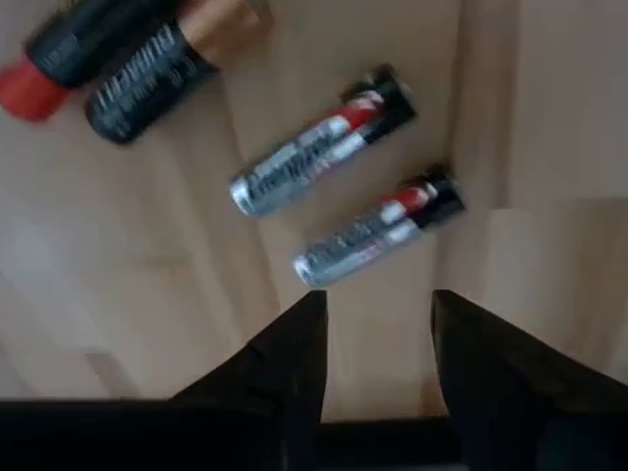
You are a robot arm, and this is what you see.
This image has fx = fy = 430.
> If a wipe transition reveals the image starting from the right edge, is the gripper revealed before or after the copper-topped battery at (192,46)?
Before
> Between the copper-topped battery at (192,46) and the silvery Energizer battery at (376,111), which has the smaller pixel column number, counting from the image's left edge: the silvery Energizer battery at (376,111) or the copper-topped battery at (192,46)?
The copper-topped battery
